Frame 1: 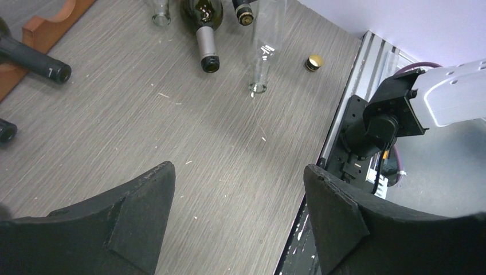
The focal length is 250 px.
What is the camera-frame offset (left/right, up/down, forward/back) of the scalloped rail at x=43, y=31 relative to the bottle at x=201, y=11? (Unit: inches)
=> Left: 8 inches, down: 2 inches, back: 2 inches.
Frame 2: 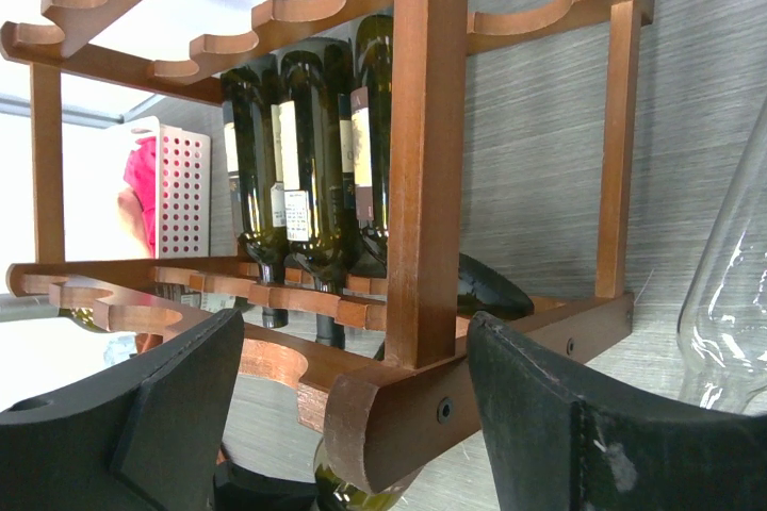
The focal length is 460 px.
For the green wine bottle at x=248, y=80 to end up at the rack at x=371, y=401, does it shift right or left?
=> Right.
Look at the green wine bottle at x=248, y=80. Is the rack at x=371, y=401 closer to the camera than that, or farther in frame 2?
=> Closer.
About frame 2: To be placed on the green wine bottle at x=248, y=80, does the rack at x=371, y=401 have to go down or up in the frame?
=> Up.
